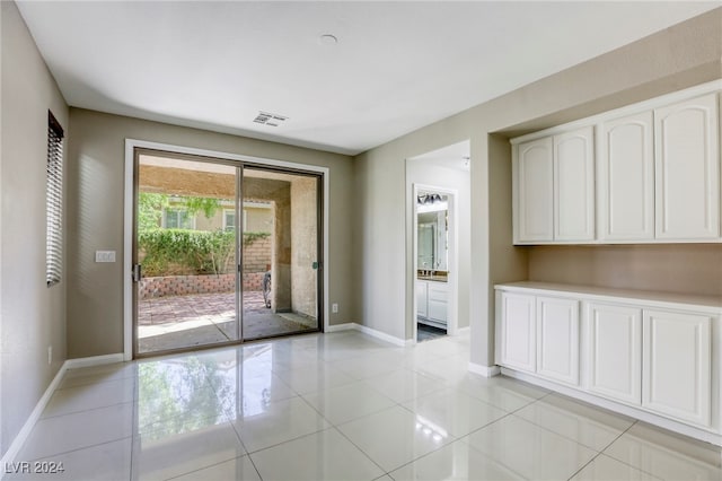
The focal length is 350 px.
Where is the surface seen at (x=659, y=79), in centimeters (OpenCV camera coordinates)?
(201, -108, 232)

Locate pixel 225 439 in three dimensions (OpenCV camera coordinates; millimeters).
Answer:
(-901, 1320, 2287)

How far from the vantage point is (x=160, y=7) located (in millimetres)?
2109

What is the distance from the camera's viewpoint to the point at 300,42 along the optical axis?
2.45 metres

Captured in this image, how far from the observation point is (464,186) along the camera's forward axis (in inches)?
206

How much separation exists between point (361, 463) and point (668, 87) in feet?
10.6

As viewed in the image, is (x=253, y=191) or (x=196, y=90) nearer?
(x=196, y=90)

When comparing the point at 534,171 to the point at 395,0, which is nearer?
the point at 395,0

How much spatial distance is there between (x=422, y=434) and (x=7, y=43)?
3498 millimetres

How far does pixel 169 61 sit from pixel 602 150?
3.58 metres

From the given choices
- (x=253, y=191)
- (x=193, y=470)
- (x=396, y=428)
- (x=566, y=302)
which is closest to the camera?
(x=193, y=470)

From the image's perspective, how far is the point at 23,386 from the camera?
225cm

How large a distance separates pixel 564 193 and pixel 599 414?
183 centimetres

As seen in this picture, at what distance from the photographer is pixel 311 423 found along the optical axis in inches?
98.0

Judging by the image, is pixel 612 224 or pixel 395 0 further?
pixel 612 224

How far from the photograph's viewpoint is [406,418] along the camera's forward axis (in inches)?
102

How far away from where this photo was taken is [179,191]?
13.9ft

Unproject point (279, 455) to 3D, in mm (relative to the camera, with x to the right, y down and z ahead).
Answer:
(-502, 1320, 2119)

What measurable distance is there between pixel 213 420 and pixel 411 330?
8.70 feet

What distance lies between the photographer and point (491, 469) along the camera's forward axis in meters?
1.99

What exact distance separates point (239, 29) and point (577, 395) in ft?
12.6

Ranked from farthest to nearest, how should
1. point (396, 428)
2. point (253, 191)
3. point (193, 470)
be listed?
point (253, 191) > point (396, 428) > point (193, 470)

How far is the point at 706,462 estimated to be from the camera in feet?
6.71
